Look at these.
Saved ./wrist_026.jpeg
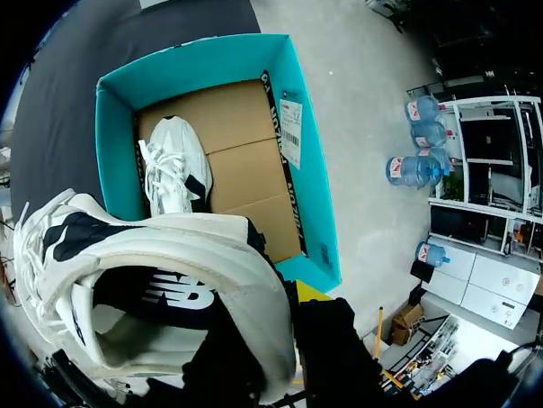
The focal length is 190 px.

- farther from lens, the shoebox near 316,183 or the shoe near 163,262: The shoebox.
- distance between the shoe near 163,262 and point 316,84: 1498 mm.
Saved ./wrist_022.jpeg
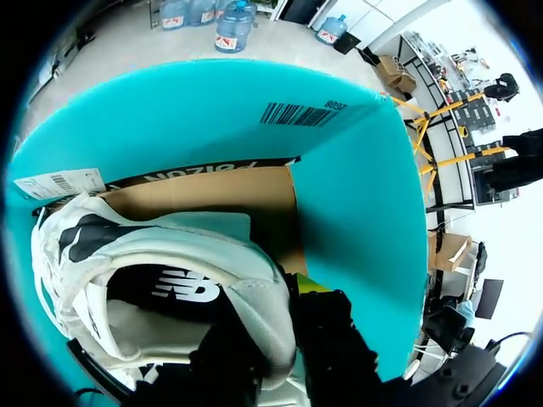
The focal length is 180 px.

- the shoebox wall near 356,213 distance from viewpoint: 120 mm.
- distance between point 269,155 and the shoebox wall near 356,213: 91 mm.
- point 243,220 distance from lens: 130 mm.
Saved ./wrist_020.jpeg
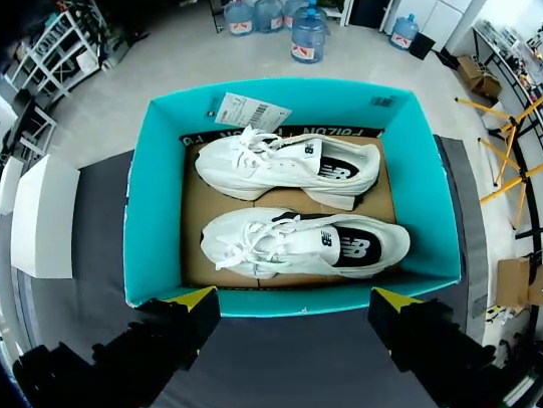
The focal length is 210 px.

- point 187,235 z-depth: 354 mm.
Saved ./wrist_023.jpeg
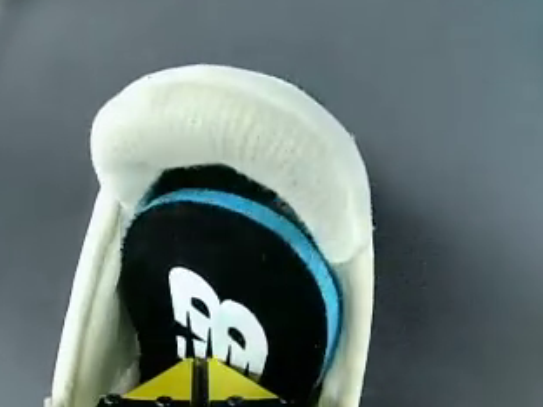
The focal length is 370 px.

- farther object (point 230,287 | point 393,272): Point 393,272.
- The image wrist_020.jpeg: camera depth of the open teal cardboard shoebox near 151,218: 265 mm.
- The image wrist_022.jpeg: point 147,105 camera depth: 49 mm.
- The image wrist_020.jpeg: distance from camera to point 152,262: 256 mm.
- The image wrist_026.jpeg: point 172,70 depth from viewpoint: 206 mm.
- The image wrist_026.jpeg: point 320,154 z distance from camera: 235 mm.
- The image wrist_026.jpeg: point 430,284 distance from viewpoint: 1796 mm.
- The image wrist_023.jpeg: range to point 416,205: 162 mm.
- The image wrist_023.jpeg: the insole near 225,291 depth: 80 mm.
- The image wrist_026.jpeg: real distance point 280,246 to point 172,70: 389 mm.
